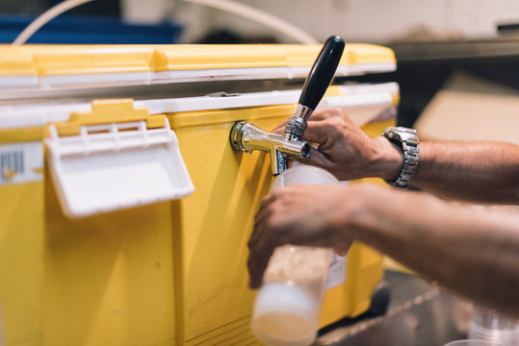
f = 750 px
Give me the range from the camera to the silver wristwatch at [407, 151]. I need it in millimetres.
Roughly 975 mm.

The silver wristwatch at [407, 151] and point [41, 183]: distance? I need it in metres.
Roughly 0.481 m.

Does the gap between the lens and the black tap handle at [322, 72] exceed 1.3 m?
No.

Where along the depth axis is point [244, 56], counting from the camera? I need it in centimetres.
Roughly 83.8 cm.

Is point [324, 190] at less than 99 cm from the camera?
Yes.

